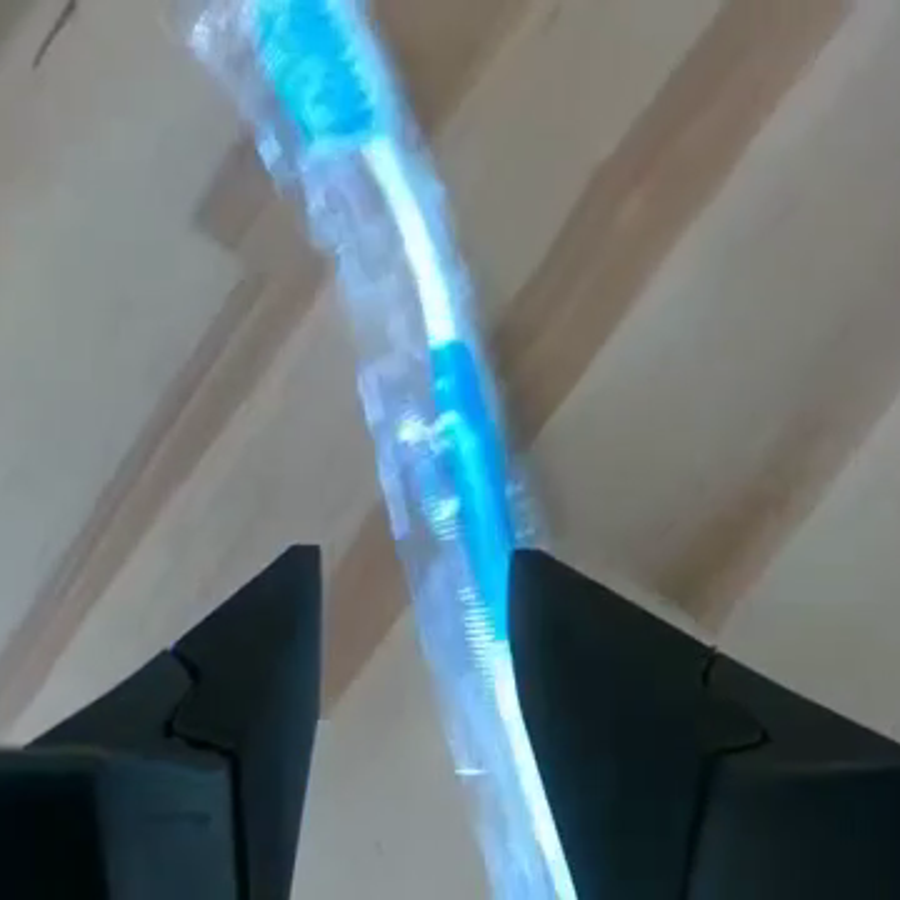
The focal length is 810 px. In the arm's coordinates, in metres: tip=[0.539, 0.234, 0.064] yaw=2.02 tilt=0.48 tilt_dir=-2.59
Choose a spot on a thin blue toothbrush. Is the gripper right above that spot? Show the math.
Thin blue toothbrush: pixel (408, 476)
Spot straight below the gripper: (409, 591)
Gap right in the image ~ 0.000 m
Gap up in the image ~ 0.019 m
Image right, in the arm's axes = (cos(yaw), sin(yaw)) = (cos(2.02), sin(2.02)) = (-0.434, 0.901)
Image up, in the arm's axes = (-sin(yaw), cos(yaw)) = (-0.901, -0.434)
Move = gap right * image right + gap up * image up = 0.000 * (-0.434, 0.901) + 0.019 * (-0.901, -0.434) = (-0.017, -0.008) m
Target = tip + move = (0.539, 0.234) + (-0.017, -0.008) = (0.522, 0.226) m
Length of the move = sqrt((-0.017)**2 + (-0.008)**2) = 0.019 m
Lined up (within 0.02 m)? 0.019 < 0.02, so yes
